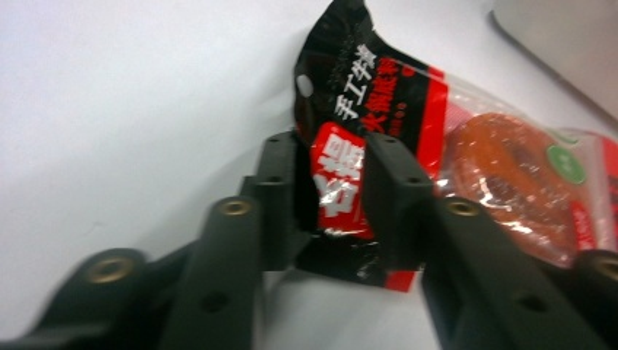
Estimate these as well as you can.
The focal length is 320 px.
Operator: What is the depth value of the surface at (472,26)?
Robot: That's 18.6 cm.
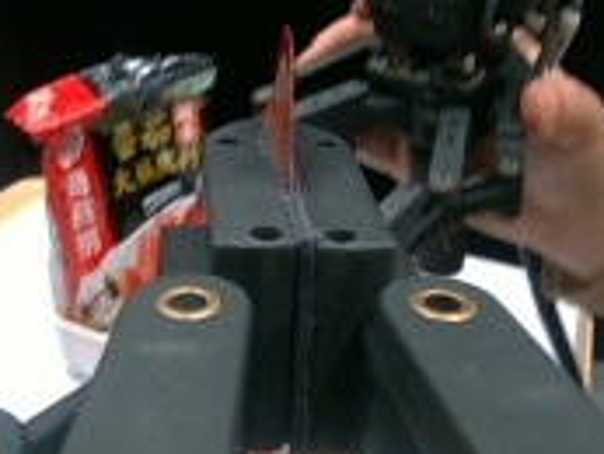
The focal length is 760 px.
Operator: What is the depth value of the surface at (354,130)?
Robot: That's 31.0 cm.
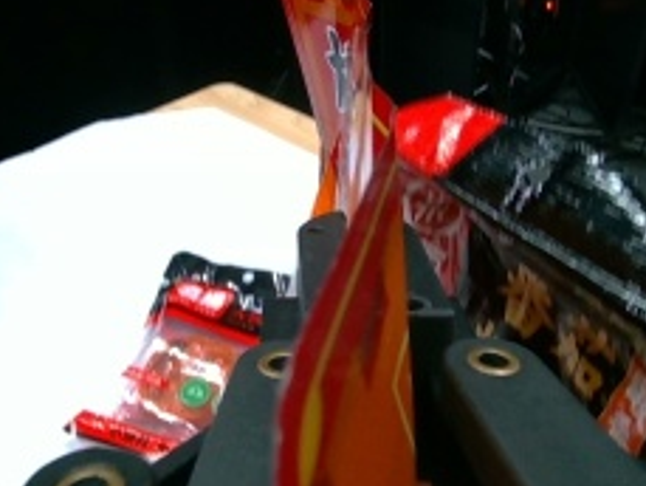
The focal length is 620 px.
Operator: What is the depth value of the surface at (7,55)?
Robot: That's 126.3 cm.
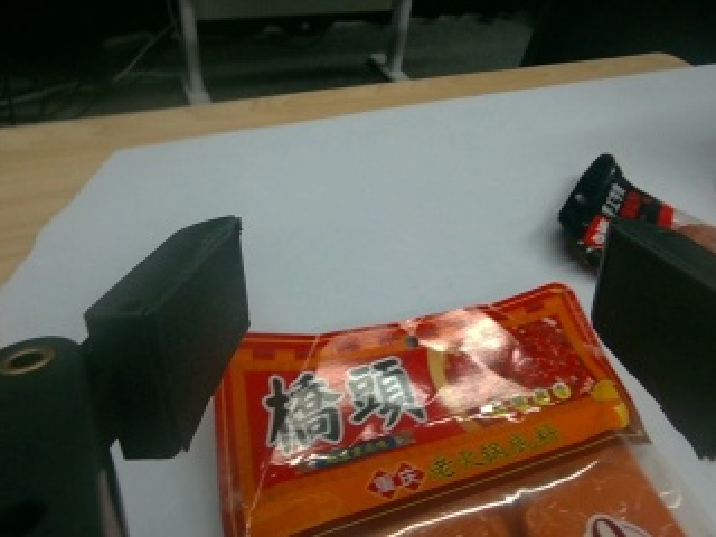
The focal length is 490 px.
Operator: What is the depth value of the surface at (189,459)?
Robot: That's 19.0 cm.
